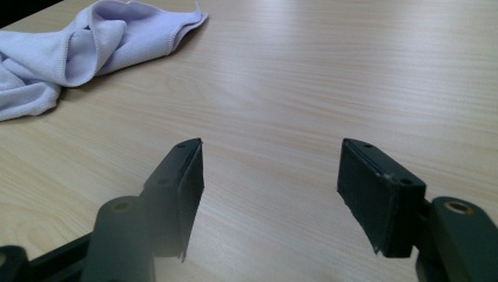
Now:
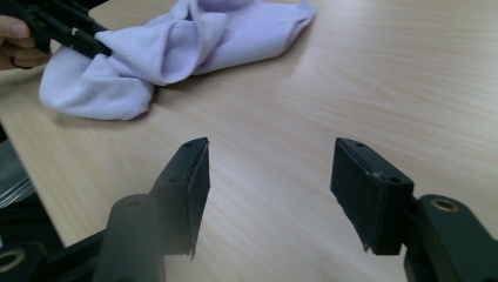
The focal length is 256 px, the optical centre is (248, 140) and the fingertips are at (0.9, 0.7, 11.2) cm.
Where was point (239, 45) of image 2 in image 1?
[133, 46]
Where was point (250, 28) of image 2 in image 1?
[145, 32]
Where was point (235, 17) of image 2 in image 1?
[134, 22]
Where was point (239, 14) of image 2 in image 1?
[137, 20]
